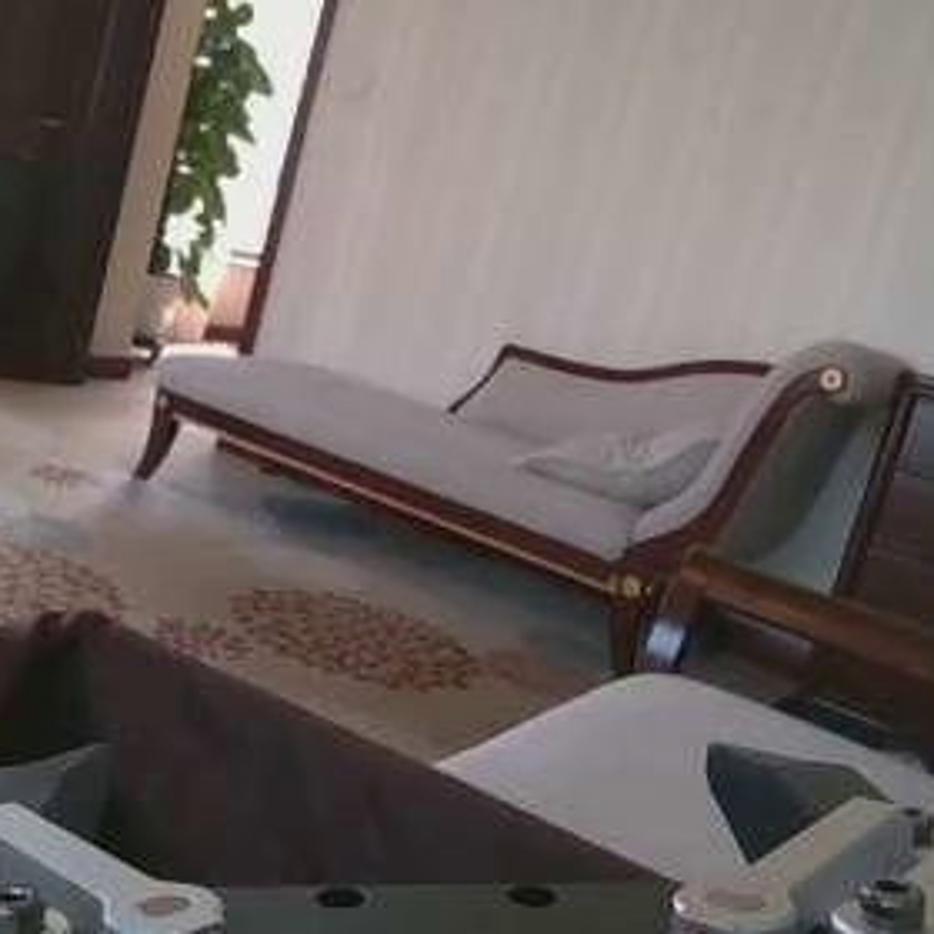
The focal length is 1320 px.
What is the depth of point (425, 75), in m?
4.045
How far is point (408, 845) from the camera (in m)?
0.602
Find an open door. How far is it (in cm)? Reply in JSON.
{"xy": [18, 71], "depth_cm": 427.7}
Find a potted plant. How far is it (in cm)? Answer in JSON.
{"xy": [211, 121], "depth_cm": 506.1}
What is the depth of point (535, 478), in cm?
319.7
